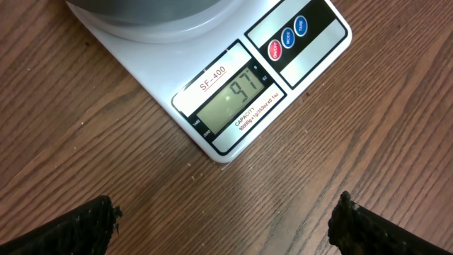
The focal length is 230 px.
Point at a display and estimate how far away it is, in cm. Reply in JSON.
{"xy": [243, 88], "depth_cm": 16.8}
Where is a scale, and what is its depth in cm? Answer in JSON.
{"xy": [225, 63], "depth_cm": 16.6}
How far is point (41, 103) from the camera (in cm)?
17.3
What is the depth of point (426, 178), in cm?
19.4
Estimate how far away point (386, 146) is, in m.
0.19
